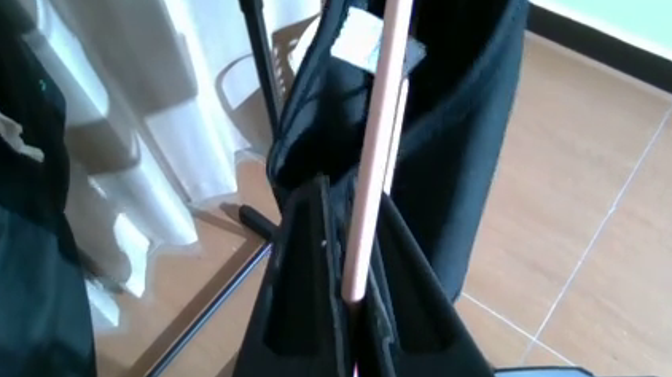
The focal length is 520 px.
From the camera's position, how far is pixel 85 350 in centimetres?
47.7

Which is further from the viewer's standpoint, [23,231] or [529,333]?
[529,333]

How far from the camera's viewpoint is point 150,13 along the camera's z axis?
0.823 m

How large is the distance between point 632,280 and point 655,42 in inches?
25.18

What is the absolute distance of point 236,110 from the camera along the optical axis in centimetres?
125.7

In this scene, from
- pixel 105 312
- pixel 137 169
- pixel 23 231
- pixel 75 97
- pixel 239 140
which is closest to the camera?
pixel 23 231

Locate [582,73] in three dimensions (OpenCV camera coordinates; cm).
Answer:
(68.2, -31.8, 151.6)

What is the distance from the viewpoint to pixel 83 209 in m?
0.962

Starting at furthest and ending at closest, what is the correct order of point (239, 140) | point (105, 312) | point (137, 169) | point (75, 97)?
point (239, 140) > point (105, 312) > point (137, 169) > point (75, 97)

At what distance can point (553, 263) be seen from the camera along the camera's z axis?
4.008ft

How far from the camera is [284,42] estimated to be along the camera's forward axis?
1.223 metres

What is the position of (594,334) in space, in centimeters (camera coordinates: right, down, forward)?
(55.3, 31.6, 113.1)

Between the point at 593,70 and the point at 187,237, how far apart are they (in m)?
1.202

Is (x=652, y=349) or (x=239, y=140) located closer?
(x=652, y=349)

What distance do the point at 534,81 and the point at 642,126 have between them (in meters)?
0.295

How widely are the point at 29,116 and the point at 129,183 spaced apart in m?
0.507

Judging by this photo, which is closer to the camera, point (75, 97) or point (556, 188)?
point (75, 97)

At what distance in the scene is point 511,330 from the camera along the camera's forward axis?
3.733 feet

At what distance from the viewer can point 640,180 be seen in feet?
4.372

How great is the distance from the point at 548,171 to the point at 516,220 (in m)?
0.173

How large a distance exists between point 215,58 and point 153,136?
0.211m

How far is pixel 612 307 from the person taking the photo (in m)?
1.162

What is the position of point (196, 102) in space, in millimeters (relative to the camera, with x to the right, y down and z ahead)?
(-277, -170, 1025)
